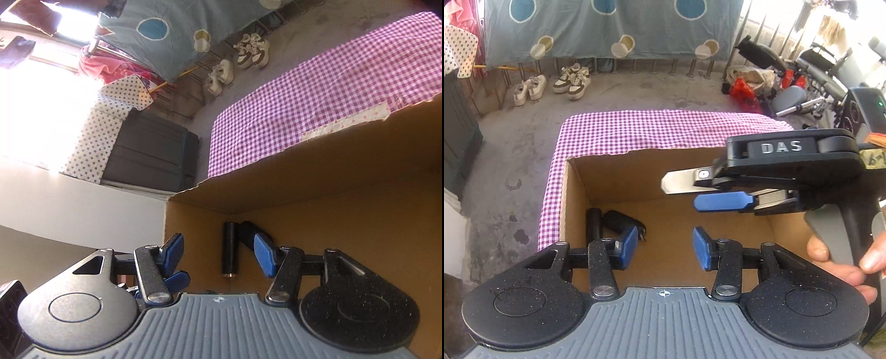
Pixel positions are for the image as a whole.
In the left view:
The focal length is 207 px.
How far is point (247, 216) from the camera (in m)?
0.274
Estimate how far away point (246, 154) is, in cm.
31.3
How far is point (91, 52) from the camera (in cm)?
108.2
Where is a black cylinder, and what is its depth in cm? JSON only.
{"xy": [230, 248], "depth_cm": 26.8}
